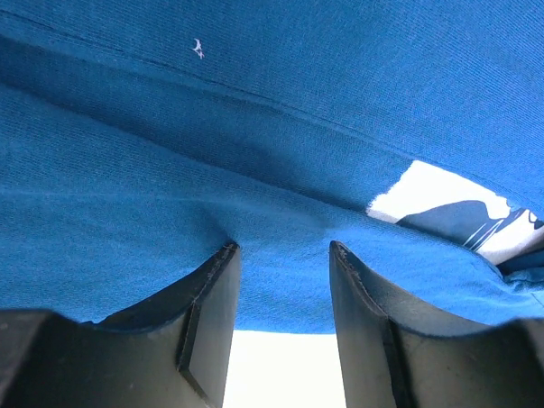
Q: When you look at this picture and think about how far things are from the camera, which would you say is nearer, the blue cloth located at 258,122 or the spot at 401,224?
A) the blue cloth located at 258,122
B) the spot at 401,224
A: A
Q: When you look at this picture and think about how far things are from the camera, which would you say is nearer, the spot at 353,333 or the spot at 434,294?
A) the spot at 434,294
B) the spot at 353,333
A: B
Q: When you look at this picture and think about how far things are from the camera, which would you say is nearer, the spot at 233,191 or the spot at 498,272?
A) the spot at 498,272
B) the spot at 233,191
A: B
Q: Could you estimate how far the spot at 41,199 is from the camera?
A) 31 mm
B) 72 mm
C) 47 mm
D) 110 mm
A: D
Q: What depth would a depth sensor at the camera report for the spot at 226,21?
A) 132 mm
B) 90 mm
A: B
